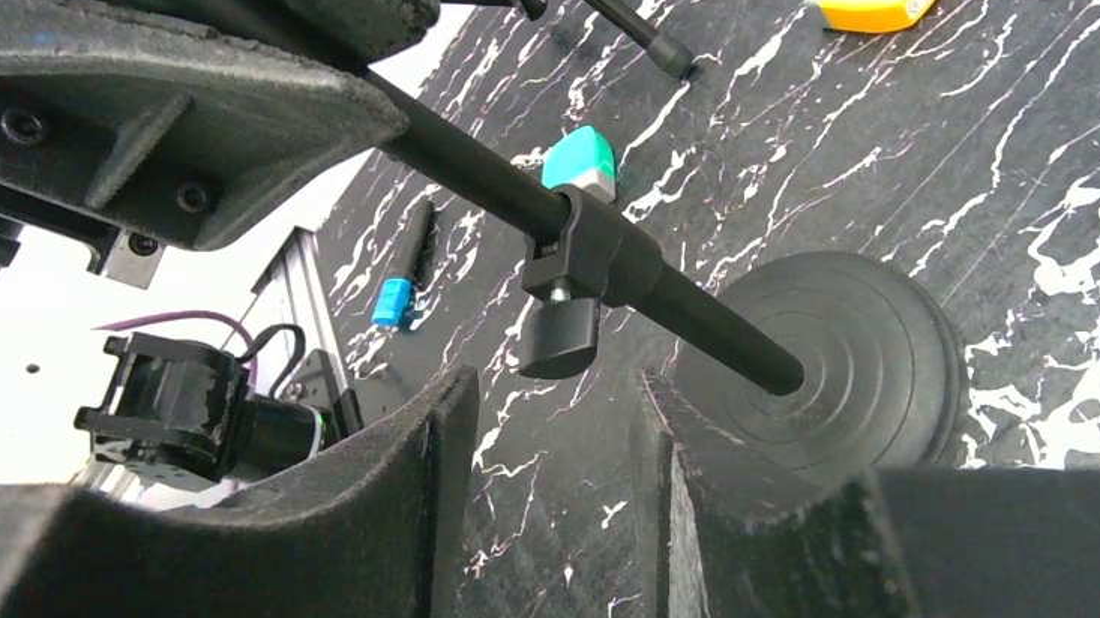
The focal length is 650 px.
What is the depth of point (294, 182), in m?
0.119
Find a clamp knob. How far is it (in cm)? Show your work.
Location: (560, 338)
Endpoints: (554, 379), (562, 300)
Size in pixels = √((562 − 554)² + (379 − 300)²) = 79 px
Physical size ≈ 1.8 cm
Distance from the camera = focal length × physical size ÷ size in pixels = 650 × 1.8 ÷ 79 = 14.8 cm
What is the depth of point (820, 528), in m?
0.041
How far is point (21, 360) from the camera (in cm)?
36.2
